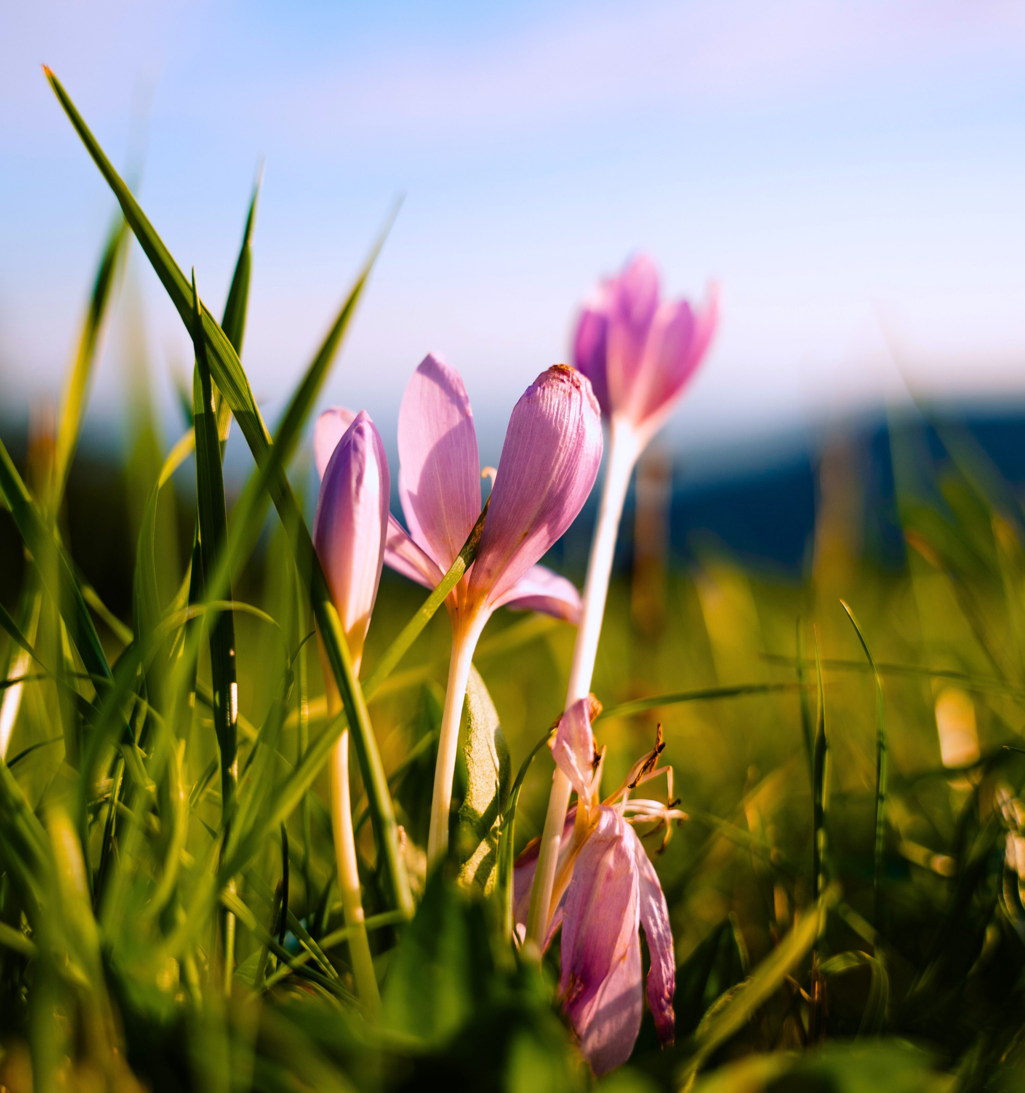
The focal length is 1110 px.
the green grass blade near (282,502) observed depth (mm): 192
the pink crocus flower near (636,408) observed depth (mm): 280
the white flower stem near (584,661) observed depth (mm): 224
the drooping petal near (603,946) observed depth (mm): 196
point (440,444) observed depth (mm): 208
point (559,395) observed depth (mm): 198
